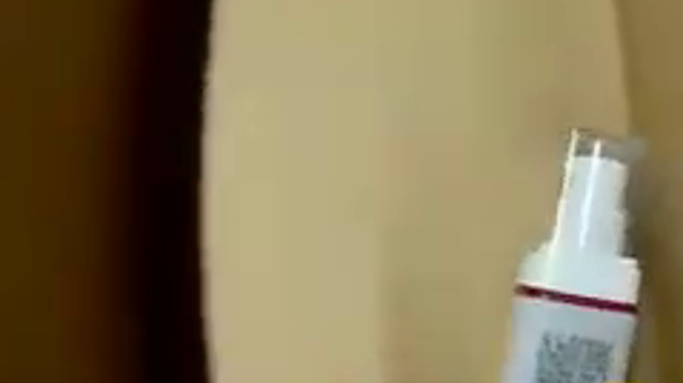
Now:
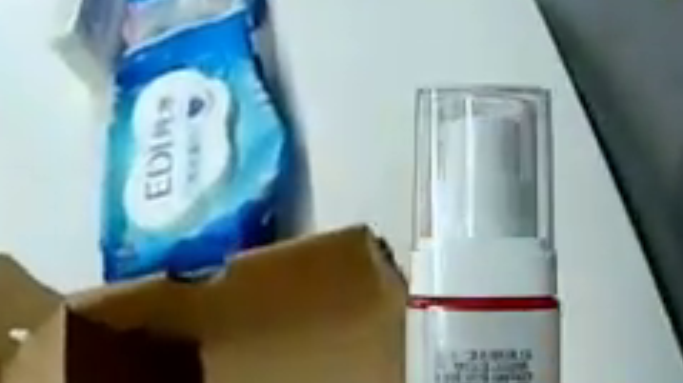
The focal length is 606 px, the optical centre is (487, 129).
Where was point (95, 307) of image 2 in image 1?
out of view
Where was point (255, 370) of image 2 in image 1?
out of view
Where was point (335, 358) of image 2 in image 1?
out of view
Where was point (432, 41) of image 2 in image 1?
out of view
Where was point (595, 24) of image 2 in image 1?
out of view
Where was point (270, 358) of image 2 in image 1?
out of view
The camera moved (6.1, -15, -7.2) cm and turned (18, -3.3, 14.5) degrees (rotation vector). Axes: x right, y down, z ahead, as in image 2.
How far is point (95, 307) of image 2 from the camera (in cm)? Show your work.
Same point in image 1: out of view, so can't triangulate
Estimated depth ≈ 22.2 cm
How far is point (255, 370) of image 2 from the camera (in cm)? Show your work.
Same point in image 1: out of view, so can't triangulate
Estimated depth ≈ 28.5 cm
